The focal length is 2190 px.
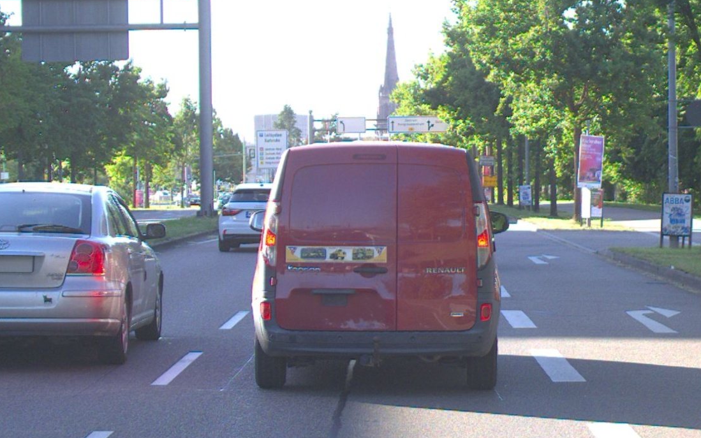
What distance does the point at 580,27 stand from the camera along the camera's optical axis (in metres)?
66.5

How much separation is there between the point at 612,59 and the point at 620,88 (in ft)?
3.12

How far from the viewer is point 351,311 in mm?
14715

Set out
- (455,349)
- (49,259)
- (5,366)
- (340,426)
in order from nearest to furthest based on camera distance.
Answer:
(340,426), (455,349), (49,259), (5,366)

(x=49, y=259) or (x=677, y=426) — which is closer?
(x=677, y=426)

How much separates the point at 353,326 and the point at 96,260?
2.61 m

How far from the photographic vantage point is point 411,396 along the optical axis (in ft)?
49.7

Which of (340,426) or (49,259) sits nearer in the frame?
(340,426)

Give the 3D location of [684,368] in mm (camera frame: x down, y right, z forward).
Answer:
(1198, 2688, 17504)

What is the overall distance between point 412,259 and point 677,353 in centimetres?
504

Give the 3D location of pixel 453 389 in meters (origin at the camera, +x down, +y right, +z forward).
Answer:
(1.22, 0.74, 15.68)

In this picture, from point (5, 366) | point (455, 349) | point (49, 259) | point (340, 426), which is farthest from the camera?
point (5, 366)

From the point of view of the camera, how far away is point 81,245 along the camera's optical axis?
16.4 m

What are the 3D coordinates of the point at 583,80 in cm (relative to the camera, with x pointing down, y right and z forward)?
(-420, 710, 6647)

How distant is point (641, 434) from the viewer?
511 inches

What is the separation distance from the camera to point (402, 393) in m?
15.5

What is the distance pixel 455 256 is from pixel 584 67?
52.5m

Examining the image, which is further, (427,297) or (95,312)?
(95,312)

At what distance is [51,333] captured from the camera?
16346 mm

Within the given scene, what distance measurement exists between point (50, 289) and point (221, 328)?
18.4 feet

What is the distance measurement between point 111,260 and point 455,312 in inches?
120

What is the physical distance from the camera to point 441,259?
14683 millimetres

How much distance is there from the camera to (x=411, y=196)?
14.7 metres
